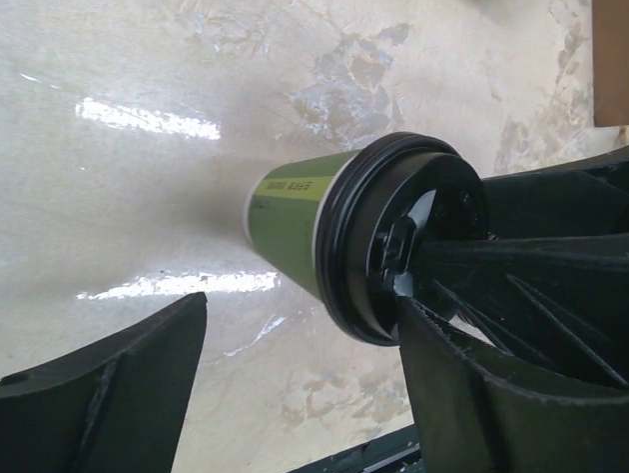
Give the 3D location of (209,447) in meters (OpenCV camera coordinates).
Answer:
(-0.069, 0.137, 0.252)

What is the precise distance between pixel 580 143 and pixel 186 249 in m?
0.471

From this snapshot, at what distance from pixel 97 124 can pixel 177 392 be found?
140 mm

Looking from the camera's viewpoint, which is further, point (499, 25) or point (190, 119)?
point (499, 25)

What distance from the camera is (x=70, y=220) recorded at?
0.625 ft

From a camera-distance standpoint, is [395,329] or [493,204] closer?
[395,329]

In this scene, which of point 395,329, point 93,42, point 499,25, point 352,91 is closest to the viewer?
point 395,329

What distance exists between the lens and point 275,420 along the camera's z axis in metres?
0.277

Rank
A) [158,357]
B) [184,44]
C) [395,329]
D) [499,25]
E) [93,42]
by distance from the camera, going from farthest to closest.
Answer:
[499,25] > [184,44] > [93,42] > [395,329] > [158,357]

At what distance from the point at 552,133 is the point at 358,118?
27.3cm

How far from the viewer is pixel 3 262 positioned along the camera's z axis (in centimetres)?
17.9

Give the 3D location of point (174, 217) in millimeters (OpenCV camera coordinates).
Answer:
(-78, -11, 217)

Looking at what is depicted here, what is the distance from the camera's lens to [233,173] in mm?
231

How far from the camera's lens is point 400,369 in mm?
343

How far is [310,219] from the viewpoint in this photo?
0.153 metres

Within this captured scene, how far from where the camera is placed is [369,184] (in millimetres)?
143

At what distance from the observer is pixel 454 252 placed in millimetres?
139

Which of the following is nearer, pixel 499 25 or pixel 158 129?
pixel 158 129

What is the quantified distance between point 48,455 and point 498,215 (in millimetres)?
201

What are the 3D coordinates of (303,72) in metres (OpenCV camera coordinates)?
(-0.007, -0.103, 0.245)

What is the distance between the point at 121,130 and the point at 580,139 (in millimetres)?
493

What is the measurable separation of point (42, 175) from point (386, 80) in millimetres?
223

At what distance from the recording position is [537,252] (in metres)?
0.121
